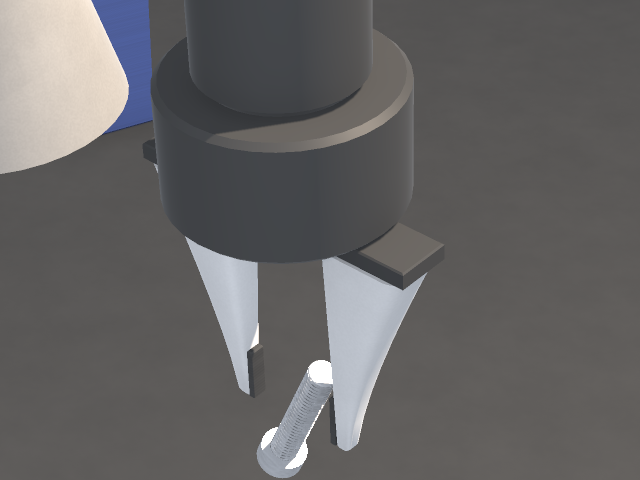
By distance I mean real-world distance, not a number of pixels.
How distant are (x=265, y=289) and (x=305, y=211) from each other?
1.435 meters

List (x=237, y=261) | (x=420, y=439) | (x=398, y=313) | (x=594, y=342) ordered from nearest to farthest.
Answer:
(x=398, y=313)
(x=237, y=261)
(x=420, y=439)
(x=594, y=342)

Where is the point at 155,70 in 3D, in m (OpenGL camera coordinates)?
(-0.046, 0.047, -0.514)

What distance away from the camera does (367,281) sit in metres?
0.512

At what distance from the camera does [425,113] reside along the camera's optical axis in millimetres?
2244

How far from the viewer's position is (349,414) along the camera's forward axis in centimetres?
55.9

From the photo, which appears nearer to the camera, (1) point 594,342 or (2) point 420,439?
(2) point 420,439

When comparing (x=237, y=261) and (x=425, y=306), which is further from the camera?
(x=425, y=306)

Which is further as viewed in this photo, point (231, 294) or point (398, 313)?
point (231, 294)

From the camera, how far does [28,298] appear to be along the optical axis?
191.1cm

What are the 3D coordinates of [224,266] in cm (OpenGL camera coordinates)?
(-2.9, -0.8, -56.1)

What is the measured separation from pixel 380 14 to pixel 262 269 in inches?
24.77

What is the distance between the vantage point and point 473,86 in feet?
7.556

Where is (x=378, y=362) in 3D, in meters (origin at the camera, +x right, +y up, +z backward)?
(0.017, -0.036, -0.543)

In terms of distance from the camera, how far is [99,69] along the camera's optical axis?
581 millimetres

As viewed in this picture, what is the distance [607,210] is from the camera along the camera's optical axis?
81.10 inches

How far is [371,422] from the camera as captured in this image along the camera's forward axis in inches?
68.57

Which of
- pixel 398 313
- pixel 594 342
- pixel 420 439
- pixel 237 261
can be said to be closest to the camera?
pixel 398 313

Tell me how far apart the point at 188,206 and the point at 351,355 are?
7.1cm

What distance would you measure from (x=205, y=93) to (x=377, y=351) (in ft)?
0.310

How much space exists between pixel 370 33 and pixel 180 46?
5.9 cm

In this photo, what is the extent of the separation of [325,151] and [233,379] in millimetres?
1325

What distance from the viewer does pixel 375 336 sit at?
52.7 centimetres
